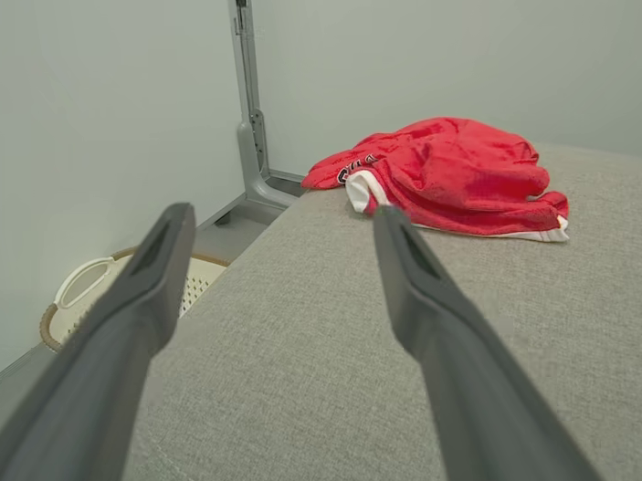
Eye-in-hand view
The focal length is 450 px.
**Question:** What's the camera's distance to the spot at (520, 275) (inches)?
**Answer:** 13.1 in

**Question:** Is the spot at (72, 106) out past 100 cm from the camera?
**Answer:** No

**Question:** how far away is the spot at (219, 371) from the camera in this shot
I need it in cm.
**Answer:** 28.8 cm

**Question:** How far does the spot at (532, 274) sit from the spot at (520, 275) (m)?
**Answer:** 0.008 m

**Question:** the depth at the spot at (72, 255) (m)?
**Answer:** 0.653 m

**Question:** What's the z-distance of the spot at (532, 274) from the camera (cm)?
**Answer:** 33.1 cm

